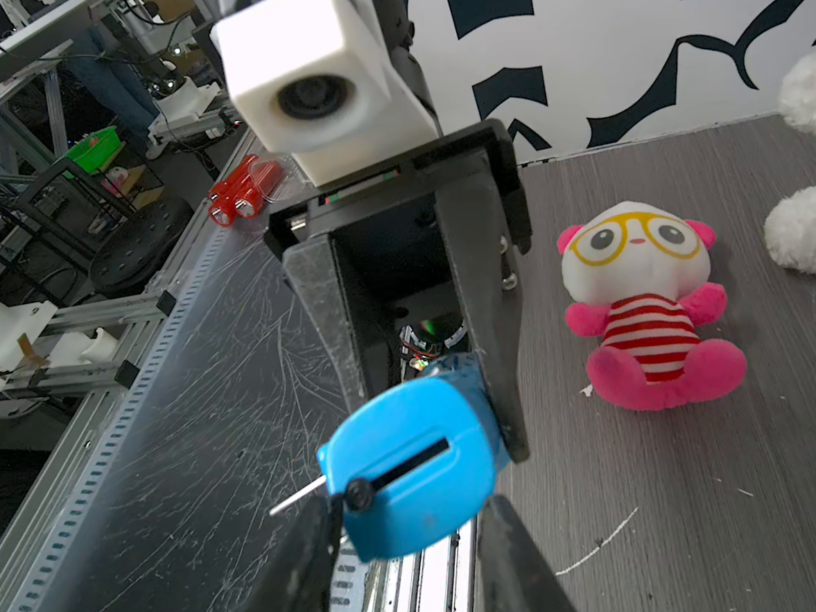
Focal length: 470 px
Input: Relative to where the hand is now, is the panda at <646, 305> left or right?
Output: right
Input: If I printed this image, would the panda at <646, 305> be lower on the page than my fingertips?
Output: no
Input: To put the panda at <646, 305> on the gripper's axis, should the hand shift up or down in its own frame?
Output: down
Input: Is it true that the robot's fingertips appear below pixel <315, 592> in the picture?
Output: no
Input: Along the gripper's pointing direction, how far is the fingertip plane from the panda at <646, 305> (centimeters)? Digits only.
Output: 26.6
